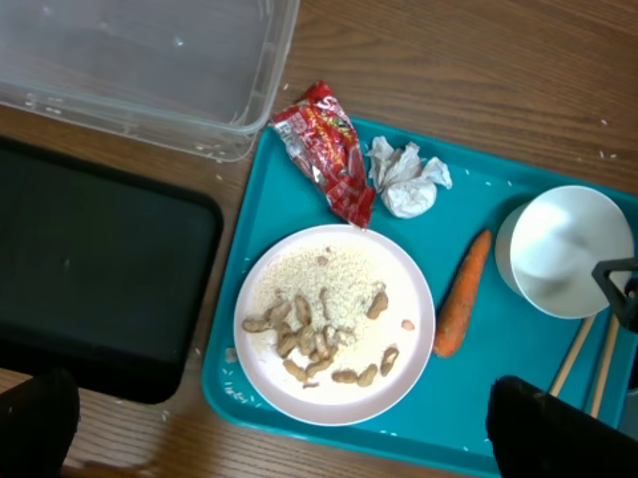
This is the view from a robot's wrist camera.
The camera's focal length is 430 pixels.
Say whether the teal tray at (429, 432) is left of the gripper. True or false?
Answer:
false
Say whether the plate at (334, 404) is left of the gripper. True or false?
Answer:
false
Say whether the red wrapper is left of the gripper. True or false?
Answer:
false
Say whether the black tray at (39, 260) is left of the gripper. True or false?
Answer:
true
Say whether the carrot is left of the gripper. True or false?
Answer:
false
